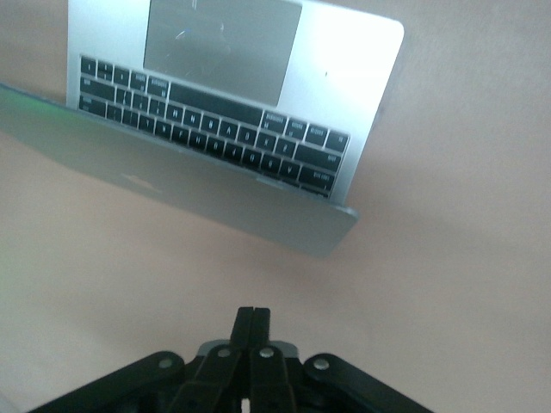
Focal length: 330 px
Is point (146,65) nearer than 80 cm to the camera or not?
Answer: Yep.
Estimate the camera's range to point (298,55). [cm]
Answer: 27.5 cm.
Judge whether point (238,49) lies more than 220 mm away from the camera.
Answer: Yep.
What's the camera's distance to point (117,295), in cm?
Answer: 41.2 cm.
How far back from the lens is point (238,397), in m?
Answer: 0.117 m.
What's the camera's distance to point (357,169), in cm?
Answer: 29.9 cm.
